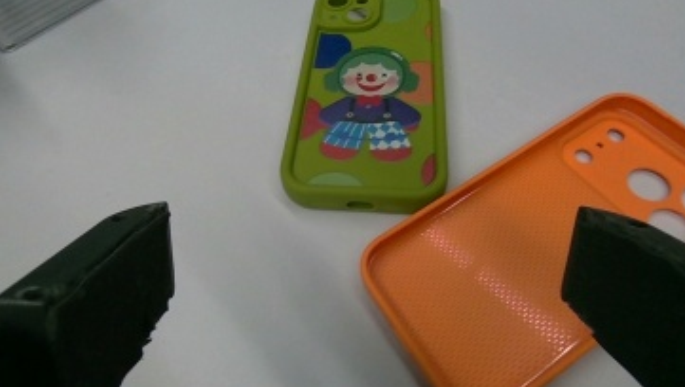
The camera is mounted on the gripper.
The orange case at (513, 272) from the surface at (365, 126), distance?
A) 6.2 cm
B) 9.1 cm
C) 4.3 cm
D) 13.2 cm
B
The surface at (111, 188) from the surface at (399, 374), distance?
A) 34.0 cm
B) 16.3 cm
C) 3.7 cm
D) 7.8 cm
B
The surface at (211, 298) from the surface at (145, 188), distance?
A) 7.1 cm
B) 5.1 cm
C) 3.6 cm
A
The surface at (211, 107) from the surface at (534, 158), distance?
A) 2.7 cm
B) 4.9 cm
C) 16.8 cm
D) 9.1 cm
C
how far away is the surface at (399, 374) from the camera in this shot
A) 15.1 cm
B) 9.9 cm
A
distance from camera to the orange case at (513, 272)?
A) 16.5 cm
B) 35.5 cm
A
